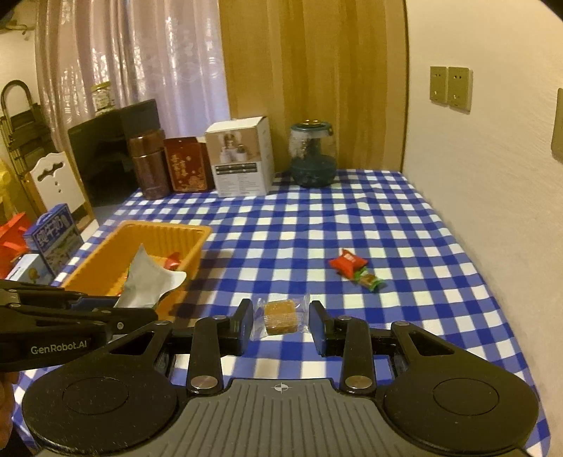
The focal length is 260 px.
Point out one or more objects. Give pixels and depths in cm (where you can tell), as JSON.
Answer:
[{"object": "orange tray", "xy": [165, 231], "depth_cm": 46.1}, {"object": "pouch", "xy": [147, 281], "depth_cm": 19.2}, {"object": "blue carton", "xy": [52, 235]}]

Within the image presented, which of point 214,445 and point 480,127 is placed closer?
point 214,445

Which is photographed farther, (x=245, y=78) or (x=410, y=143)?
(x=410, y=143)

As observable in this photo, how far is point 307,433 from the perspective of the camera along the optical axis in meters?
0.042

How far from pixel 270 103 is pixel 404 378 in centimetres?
73.0

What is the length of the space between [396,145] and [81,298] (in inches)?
31.79

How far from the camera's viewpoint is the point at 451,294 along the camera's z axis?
34.3 centimetres

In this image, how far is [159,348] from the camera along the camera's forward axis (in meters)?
0.069

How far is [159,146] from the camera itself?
0.648 meters

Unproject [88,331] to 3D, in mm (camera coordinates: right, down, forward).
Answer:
(-100, 46, 105)

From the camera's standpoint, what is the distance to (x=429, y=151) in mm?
543

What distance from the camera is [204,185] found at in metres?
0.699

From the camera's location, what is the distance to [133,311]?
0.525ft

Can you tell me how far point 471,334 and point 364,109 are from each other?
62.1 cm

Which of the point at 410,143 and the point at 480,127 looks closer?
the point at 480,127

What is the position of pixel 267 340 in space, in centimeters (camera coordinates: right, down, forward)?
(-1.7, 12.4, 32.2)

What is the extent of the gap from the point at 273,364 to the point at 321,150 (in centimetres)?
50.0

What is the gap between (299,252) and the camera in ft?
1.524
